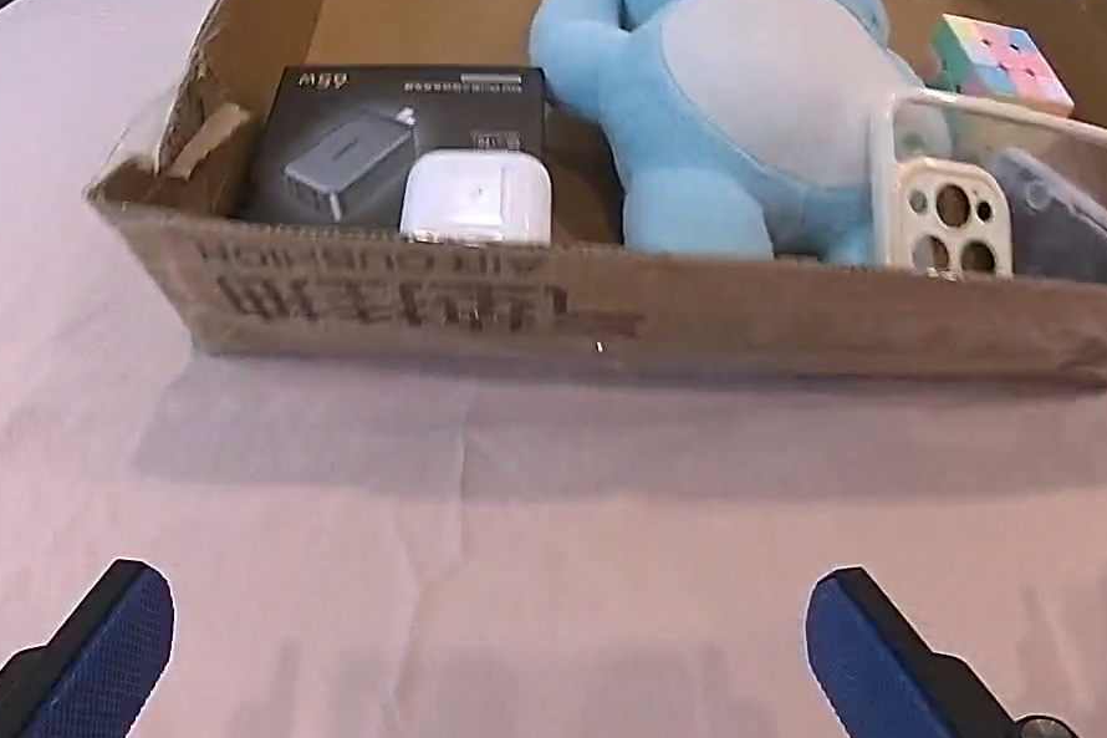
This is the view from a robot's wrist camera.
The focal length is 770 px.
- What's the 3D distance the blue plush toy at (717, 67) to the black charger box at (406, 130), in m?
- about 0.097 m
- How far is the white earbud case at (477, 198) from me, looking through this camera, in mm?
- about 205 mm
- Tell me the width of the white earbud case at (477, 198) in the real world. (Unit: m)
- about 0.040 m
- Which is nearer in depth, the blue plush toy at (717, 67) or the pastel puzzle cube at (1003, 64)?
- the blue plush toy
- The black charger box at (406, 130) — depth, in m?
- about 0.229 m
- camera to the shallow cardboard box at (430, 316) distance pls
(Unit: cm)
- about 21.6 cm
